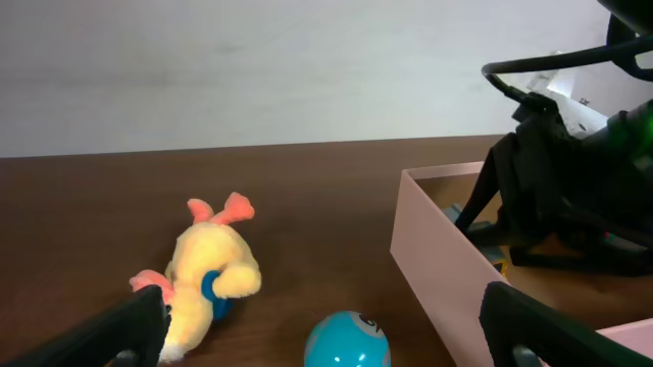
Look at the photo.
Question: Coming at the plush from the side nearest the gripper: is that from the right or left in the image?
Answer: Right.

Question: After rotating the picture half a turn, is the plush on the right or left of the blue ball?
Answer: Right.

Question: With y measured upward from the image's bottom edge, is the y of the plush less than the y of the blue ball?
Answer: No.

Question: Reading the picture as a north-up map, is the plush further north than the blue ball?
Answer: Yes.

